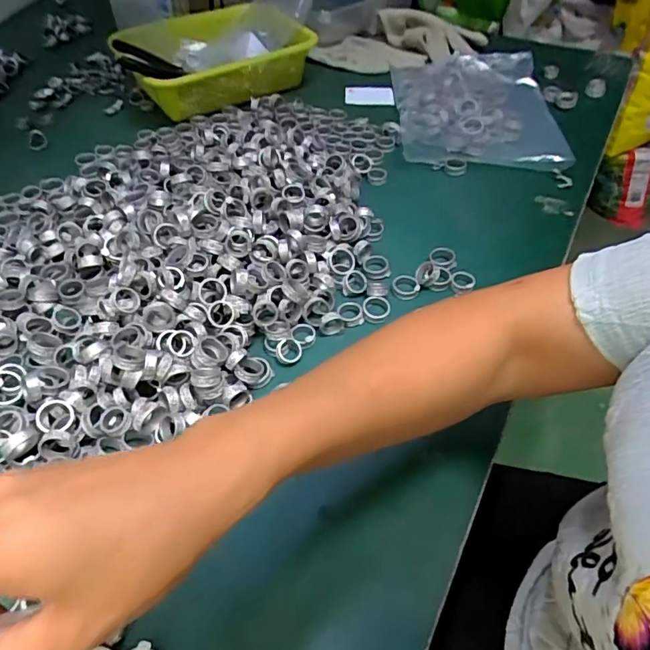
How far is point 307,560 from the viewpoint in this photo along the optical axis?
1.174ft

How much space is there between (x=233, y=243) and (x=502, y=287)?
267mm

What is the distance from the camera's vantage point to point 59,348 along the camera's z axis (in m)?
0.440

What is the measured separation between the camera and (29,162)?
69.3cm

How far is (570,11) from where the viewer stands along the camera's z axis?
1.512 m

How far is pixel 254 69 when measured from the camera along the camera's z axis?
2.516 feet

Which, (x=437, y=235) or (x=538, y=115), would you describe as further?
(x=538, y=115)

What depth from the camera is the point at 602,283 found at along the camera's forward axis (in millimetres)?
270

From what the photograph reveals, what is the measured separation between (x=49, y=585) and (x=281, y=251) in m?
0.368

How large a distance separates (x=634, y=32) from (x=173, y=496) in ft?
5.797

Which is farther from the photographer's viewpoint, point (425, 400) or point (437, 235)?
point (437, 235)

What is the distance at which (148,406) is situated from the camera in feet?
1.301

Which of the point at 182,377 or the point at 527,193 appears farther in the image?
the point at 527,193

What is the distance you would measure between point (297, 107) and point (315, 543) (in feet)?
1.982

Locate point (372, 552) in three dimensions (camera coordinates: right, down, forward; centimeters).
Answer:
(3.4, 16.0, 36.2)

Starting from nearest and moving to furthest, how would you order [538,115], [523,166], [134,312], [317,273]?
1. [134,312]
2. [317,273]
3. [523,166]
4. [538,115]

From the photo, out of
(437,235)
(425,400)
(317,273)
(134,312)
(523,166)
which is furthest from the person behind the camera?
(523,166)

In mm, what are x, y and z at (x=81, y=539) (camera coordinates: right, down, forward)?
(-77, 68, 164)

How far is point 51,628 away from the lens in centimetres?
16.1

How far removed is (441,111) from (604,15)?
4.259ft

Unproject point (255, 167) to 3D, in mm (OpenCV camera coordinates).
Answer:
(-80, -181, 591)

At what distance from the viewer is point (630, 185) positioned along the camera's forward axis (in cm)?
167.6

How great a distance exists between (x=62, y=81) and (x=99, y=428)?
0.680 m
